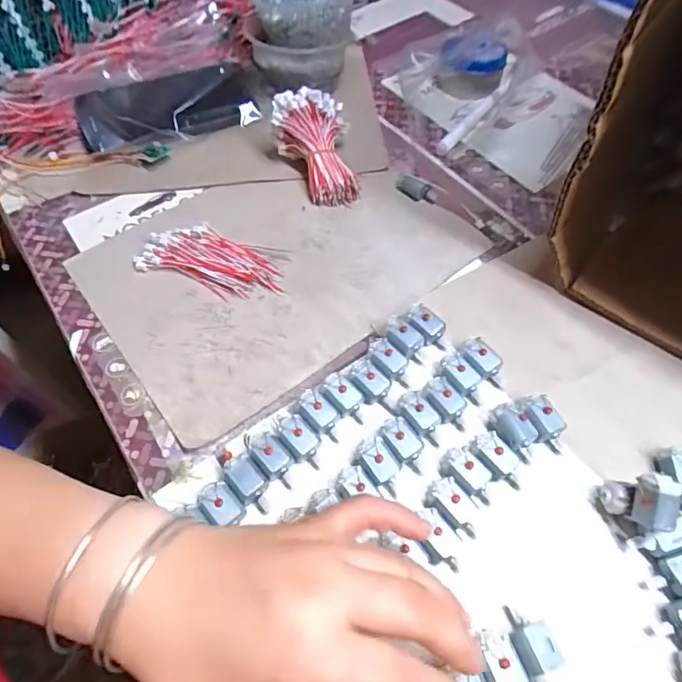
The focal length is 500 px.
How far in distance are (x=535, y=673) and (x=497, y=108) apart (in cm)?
45.3

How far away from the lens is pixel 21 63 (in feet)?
1.624

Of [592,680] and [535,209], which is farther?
[535,209]

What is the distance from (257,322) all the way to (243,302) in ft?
0.078

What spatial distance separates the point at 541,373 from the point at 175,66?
464 millimetres

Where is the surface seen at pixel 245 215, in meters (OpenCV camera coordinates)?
(-0.082, -0.107, 0.426)

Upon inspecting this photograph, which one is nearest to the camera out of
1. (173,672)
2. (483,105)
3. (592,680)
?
(173,672)

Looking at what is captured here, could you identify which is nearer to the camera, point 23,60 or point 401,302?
point 401,302

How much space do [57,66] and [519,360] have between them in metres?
0.516

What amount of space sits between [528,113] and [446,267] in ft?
0.694

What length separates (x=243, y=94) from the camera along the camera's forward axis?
49.8cm

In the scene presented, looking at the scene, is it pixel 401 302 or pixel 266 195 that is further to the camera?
pixel 266 195

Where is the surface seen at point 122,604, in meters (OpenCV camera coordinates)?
(-0.086, 0.104, 0.196)

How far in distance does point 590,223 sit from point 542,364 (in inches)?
4.83

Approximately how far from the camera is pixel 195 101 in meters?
0.484

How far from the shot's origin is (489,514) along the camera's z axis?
0.291 meters

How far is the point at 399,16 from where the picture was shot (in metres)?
0.585

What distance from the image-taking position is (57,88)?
1.603 feet

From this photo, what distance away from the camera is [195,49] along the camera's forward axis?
1.759 feet

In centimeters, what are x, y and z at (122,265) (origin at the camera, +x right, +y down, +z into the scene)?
(-17.5, -6.1, 40.0)

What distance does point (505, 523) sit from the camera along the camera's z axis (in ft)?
0.955

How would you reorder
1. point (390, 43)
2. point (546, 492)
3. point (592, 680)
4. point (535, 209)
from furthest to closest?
point (390, 43)
point (535, 209)
point (546, 492)
point (592, 680)

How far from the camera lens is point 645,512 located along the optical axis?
26.1cm
